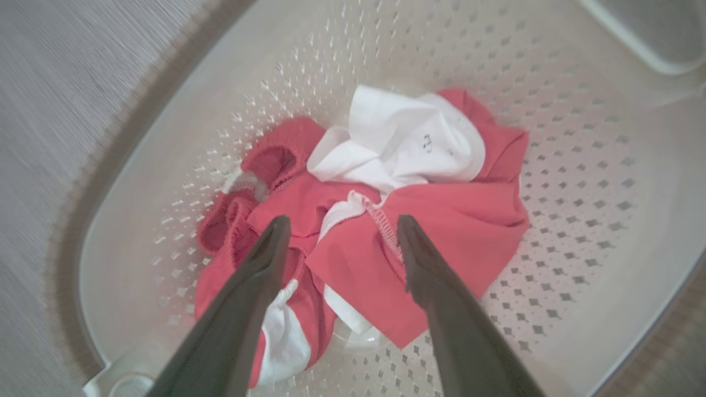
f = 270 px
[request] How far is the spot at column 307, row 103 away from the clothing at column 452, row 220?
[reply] approximately 0.130 m
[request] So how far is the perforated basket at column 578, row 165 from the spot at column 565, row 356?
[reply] approximately 0.112 m
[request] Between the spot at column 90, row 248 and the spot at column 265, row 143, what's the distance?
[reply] approximately 0.113 m
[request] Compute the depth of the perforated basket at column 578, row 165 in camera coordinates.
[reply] approximately 0.165 m
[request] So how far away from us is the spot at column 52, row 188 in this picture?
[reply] approximately 0.280 m
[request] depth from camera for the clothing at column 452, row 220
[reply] approximately 0.160 m
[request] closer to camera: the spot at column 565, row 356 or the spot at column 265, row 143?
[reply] the spot at column 565, row 356
